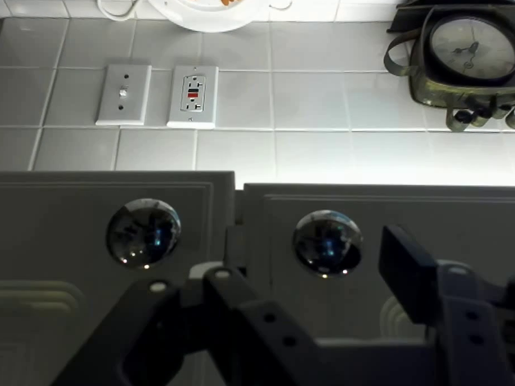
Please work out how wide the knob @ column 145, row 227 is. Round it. 3 cm
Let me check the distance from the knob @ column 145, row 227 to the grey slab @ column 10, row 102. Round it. 54 cm
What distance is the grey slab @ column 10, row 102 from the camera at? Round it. 60 cm
